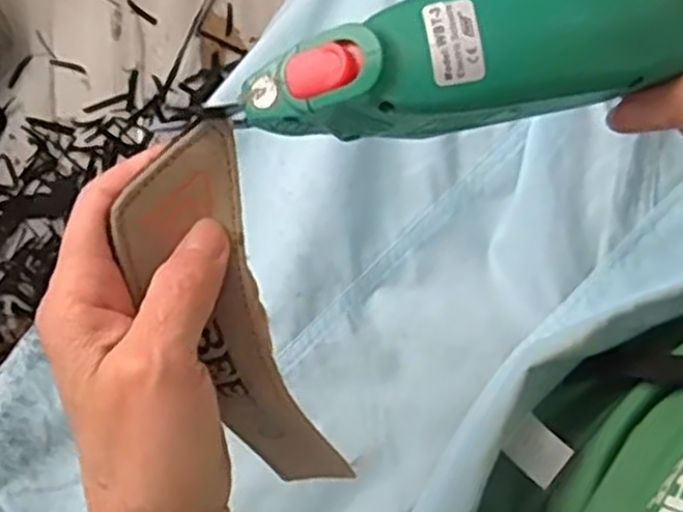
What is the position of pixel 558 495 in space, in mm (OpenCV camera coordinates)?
(107, 119, 390)

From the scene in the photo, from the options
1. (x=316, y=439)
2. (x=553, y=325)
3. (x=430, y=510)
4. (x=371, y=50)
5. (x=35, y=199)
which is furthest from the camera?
(x=35, y=199)

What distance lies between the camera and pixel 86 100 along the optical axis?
0.991 meters

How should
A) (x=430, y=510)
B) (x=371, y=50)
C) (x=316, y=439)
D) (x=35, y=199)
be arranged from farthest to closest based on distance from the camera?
(x=35, y=199)
(x=430, y=510)
(x=316, y=439)
(x=371, y=50)

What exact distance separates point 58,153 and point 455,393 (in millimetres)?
709

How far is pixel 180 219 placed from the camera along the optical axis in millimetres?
263

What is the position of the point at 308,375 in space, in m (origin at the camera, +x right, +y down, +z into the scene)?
(-0.018, 0.065, 0.426)

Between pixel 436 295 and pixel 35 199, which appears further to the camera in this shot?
pixel 35 199

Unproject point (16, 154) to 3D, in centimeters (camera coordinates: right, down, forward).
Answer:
(-40.3, -12.5, 96.9)

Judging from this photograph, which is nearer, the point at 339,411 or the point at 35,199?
the point at 339,411

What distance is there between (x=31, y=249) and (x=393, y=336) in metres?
0.651

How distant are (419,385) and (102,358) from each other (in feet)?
0.762

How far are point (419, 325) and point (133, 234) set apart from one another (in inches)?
8.80

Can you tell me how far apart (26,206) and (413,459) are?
2.314ft

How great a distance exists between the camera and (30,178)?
96.3cm

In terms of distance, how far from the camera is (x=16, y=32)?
100.1 centimetres

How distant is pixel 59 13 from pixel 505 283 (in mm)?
799

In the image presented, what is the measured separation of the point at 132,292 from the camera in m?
0.257

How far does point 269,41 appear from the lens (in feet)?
1.566

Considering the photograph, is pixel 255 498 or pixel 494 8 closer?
pixel 494 8

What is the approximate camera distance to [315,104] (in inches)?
9.50

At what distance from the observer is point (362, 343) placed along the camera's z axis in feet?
1.430

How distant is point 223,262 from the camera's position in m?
0.259
